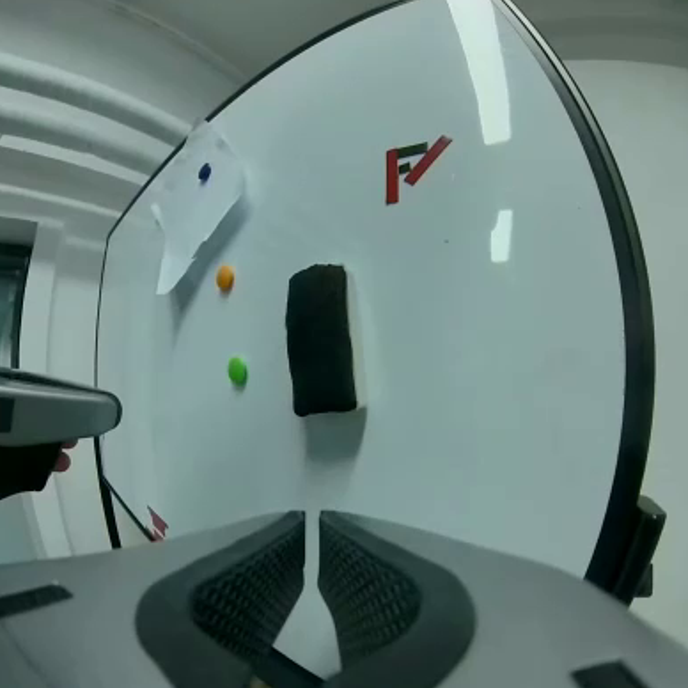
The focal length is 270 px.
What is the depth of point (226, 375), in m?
0.31
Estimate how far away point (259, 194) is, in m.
0.28
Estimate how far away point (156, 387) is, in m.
0.45
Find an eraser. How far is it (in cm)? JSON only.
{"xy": [320, 339], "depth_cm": 18.9}
